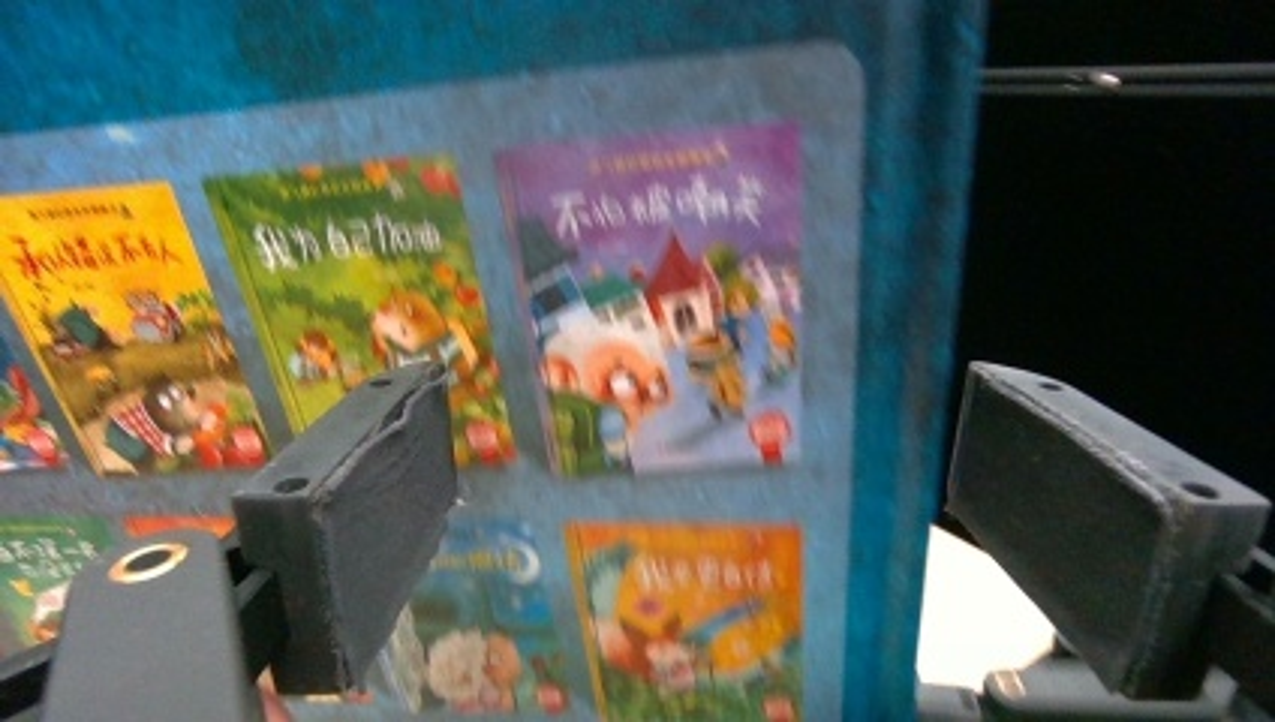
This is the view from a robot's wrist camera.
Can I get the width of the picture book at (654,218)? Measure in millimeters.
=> 40 mm.
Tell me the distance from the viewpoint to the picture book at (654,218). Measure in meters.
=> 0.091 m.
